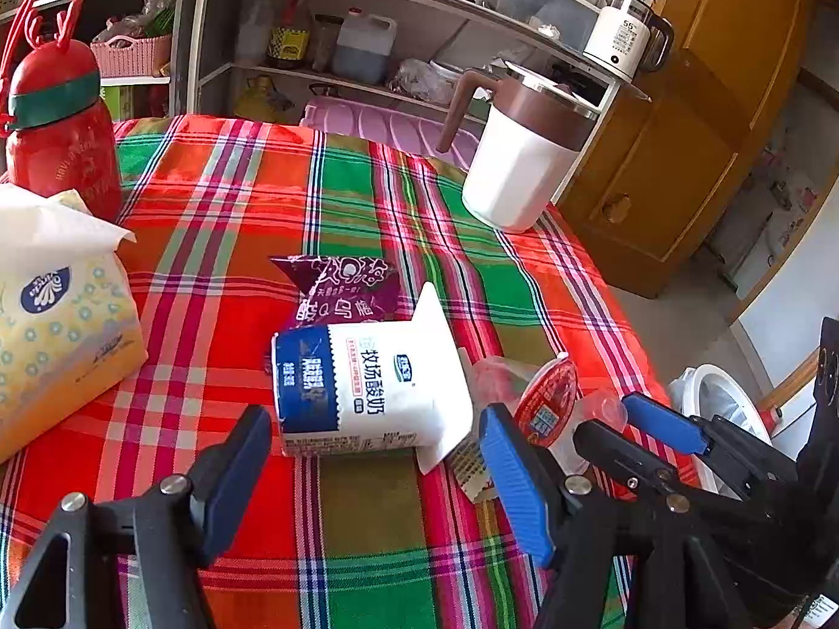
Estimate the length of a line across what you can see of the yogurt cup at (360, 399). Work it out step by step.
Physical size: about 6.1 cm
Opposite edges: (280, 427), (461, 366)
Size in the image = sqrt((461 - 280)^2 + (427 - 366)^2) = 191 px
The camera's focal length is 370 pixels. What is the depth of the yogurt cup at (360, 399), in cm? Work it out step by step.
Distance = focal length * physical size / size in the image = 370 * 6.1 / 191 = 11.8 cm
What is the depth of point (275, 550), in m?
0.115
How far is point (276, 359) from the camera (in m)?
0.118
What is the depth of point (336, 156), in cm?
30.3
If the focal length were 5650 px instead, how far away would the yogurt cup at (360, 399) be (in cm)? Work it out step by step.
Distance = focal length * physical size / size in the image = 5650 * 6.1 / 191 = 180.4 cm
